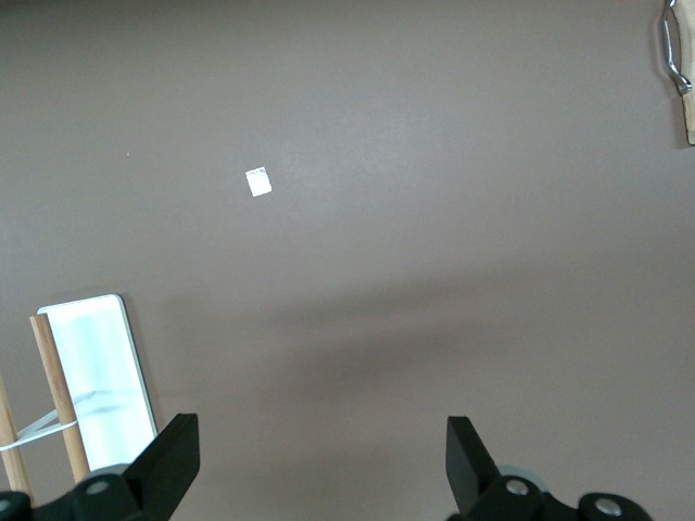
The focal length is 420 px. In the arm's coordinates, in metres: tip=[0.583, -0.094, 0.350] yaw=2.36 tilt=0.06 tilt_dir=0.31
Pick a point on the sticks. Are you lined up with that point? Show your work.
Sticks: pixel (54, 381)
Spot straight below the gripper: (350, 275)
Error right in the picture ≈ -0.302 m
Error up in the picture ≈ -0.088 m
Picture right, in the arm's axes = (cos(yaw), sin(yaw)) = (cos(2.36), sin(2.36)) = (-0.710, 0.704)
Picture up, in the arm's axes = (-sin(yaw), cos(yaw)) = (-0.704, -0.710)
Move = error right × picture right + error up × picture up = -0.302 × (-0.710, 0.704) + (-0.088) × (-0.704, -0.710) = (0.276, -0.150) m
Target = tip + move = (0.583, -0.094) + (0.276, -0.150) = (0.859, -0.244) m
Distance to move = √(0.276² + (-0.150)²) = 0.314 m
Lined up (within 0.02 m)? 0.314 ≥ 0.02, so no
